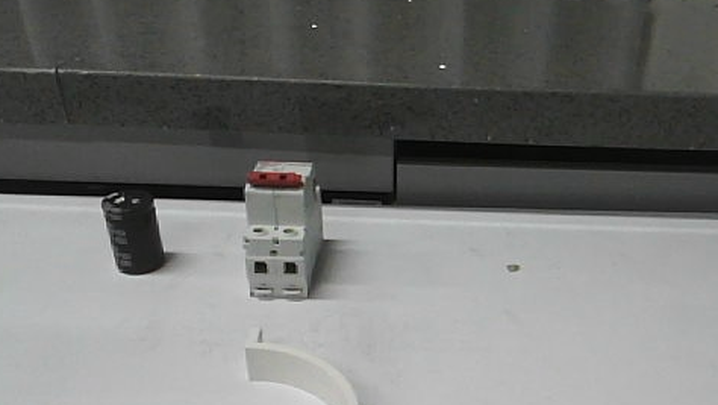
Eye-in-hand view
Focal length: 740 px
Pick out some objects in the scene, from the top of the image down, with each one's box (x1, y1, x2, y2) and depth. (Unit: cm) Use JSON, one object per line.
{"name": "white circuit breaker", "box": [244, 161, 323, 299], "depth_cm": 44.5}
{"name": "black cylinder", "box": [101, 190, 165, 275], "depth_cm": 46.3}

